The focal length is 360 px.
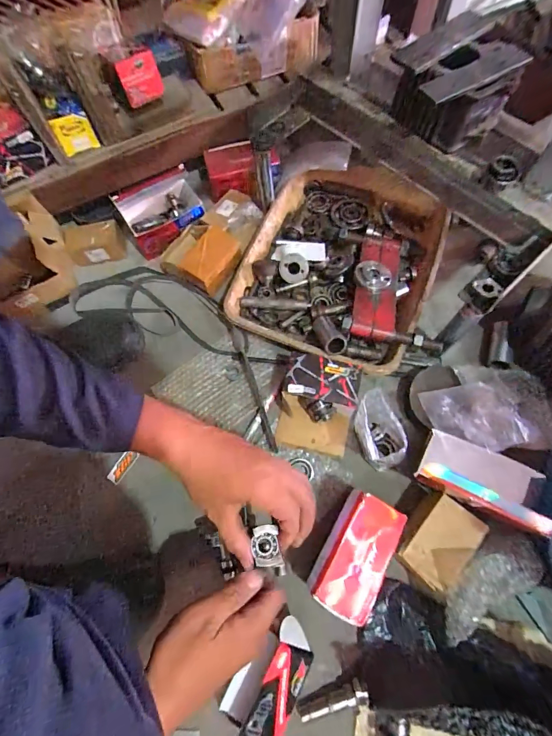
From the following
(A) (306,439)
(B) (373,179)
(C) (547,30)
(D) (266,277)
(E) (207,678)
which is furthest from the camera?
(C) (547,30)

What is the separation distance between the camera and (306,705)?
0.406 metres

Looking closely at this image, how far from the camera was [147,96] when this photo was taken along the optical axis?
54.1 cm

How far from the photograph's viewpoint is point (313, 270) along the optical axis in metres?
0.597

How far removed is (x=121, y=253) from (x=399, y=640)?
696 millimetres

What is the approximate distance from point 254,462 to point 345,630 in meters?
0.274

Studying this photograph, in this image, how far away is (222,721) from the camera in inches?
16.47

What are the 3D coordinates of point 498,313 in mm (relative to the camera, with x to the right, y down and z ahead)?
(327, -81, 533)

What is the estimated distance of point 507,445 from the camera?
0.424 metres

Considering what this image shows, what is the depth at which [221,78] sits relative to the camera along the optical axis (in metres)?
0.638

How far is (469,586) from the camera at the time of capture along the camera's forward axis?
0.360 m

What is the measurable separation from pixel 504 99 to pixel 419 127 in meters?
0.087

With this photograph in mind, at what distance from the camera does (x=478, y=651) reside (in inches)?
15.48

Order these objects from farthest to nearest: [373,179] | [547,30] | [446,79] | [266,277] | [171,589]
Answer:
[547,30], [373,179], [266,277], [171,589], [446,79]

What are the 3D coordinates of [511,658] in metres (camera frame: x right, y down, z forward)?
(0.248, 0.306, 0.382)

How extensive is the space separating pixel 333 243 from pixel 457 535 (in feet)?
1.507

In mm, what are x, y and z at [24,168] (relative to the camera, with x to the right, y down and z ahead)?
(-376, -299, 542)

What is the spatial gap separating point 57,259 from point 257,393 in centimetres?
39.5

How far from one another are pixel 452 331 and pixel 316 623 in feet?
1.355

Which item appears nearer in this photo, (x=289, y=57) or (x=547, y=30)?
(x=289, y=57)

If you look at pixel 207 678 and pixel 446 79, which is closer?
pixel 207 678

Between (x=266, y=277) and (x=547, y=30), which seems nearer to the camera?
(x=266, y=277)

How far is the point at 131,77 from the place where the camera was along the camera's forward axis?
1.699ft
